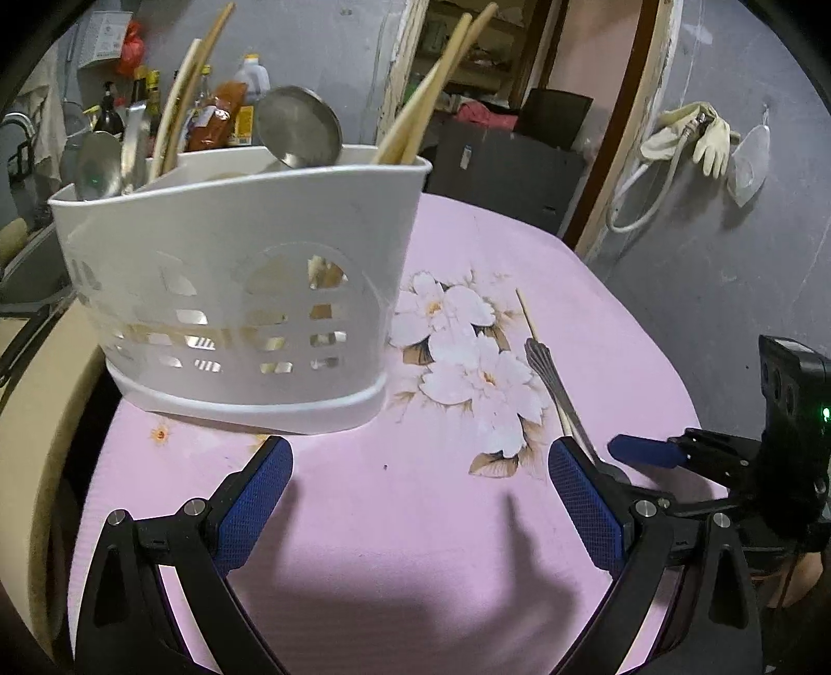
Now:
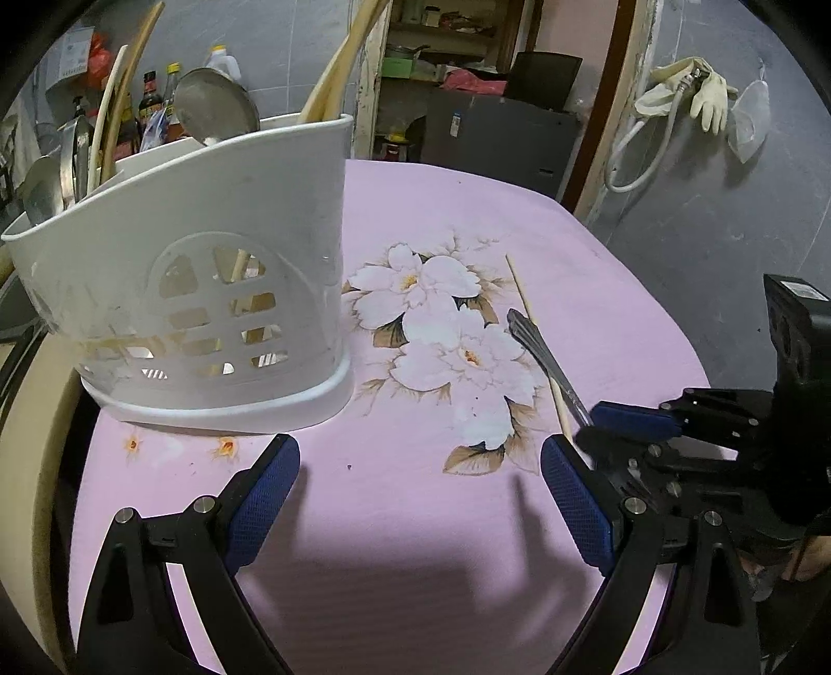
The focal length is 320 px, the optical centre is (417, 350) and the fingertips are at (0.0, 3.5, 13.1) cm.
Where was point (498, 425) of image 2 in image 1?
[513, 437]
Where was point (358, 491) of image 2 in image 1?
[395, 489]
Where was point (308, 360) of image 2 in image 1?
[357, 368]
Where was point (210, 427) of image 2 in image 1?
[250, 423]
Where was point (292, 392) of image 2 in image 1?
[336, 396]
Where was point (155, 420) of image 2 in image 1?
[190, 412]
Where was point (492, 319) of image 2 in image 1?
[505, 347]
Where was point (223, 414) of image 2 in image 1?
[267, 412]
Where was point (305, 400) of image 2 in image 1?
[347, 405]
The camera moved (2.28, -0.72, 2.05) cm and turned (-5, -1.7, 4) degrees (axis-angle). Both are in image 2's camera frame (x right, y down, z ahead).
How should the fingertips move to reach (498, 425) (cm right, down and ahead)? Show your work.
Match in image 1: (513, 437)
Lens distortion: too large to triangulate
Estimated depth: about 16.0 cm
Right of the camera: about 4.3 cm
Down from the camera: about 3.9 cm
Offset = (right, down, depth) - fingertips = (4.3, 3.9, 16.0) - (0.0, 3.5, 13.1) = (4.3, 0.4, 2.9) cm
Between the fingers? no
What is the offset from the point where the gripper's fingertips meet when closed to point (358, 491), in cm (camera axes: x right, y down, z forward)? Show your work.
Match in image 1: (395, 489)
Lens distortion: small
Corrected for the turn = (395, 489) rotated by (5, 1.7, -4) degrees = (414, 458)
Shift in x = 414 - 358 = 56 px
Pixels from centre = 414 - 417 = -3 px
Depth = (focal length * move right - pixels from centre * move ahead) / shift = (320 * 2.28 - (-3) * 2.05) / 56 = (729.6 - (-6.15)) / 56 = 735.75 / 56 = 13.1 cm
Right of the camera: about -2.6 cm
Down from the camera: about 6.3 cm
Offset = (right, down, depth) - fingertips = (-2.6, 6.3, 13.1) - (0.0, 3.5, 13.1) = (-2.6, 2.8, 0.0) cm
Between the fingers? no
